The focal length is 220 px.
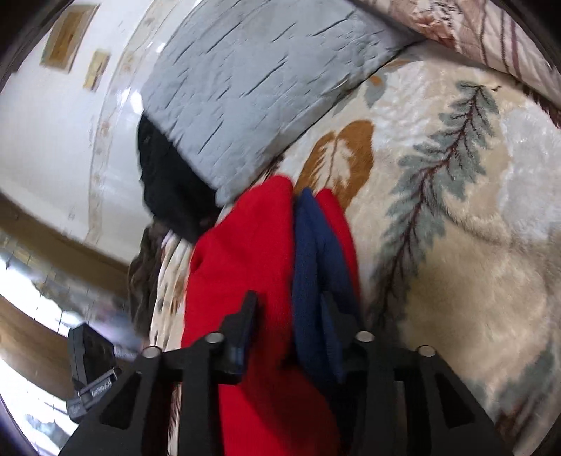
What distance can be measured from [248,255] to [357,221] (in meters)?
0.089

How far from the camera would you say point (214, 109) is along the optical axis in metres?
0.289

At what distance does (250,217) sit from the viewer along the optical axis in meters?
0.175

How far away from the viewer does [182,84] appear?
0.914ft

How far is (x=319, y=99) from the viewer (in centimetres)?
25.4

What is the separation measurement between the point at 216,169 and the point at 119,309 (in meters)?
1.174

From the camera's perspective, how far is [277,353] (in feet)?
0.326

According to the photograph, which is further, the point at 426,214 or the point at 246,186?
the point at 246,186

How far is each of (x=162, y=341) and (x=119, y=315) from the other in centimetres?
76.6

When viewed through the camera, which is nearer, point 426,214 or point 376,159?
point 426,214

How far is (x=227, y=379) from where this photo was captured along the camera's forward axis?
62 millimetres

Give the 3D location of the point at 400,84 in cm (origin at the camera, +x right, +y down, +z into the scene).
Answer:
(12.8, -17.2, 16.7)

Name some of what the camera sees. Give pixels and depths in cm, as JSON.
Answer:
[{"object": "red garment", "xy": [242, 246], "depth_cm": 16.3}, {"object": "blanket", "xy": [456, 246], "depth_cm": 9.4}]

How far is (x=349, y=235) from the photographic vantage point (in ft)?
0.521

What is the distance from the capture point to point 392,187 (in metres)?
0.146

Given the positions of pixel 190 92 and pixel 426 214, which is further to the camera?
pixel 190 92

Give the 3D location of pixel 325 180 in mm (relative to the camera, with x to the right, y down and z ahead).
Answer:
(42, -62, 216)

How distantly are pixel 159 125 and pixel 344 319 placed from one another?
0.460 metres
